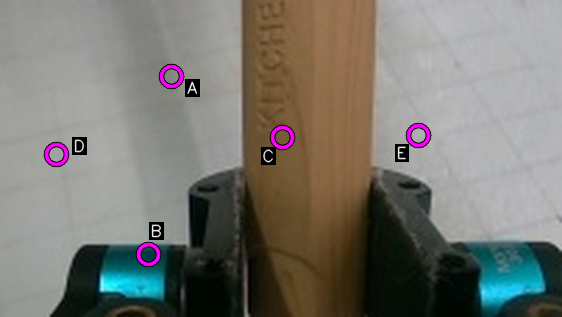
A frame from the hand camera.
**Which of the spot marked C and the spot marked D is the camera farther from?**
The spot marked D.

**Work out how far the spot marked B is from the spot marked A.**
My estimate is 0.152 m.

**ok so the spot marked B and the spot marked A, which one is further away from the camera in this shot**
Farther: the spot marked A

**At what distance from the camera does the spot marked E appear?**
I'd estimate 0.205 m.

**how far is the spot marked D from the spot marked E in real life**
Around 0.120 m, point to point.

